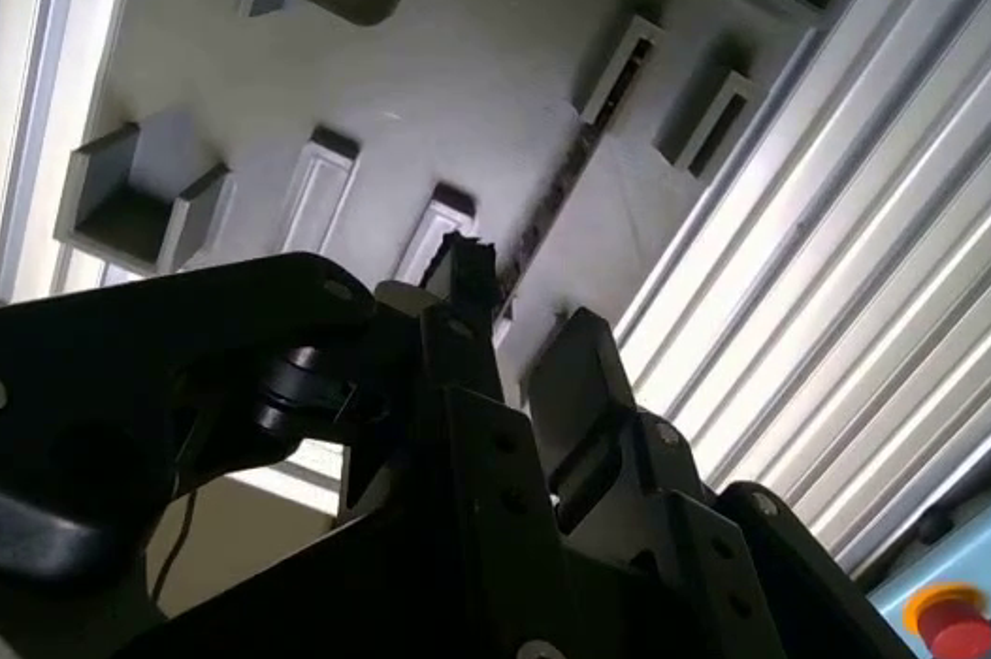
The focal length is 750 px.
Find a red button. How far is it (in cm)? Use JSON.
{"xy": [958, 635], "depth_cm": 32.5}
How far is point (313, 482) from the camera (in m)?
0.350
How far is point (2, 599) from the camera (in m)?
0.060
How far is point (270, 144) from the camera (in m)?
0.265
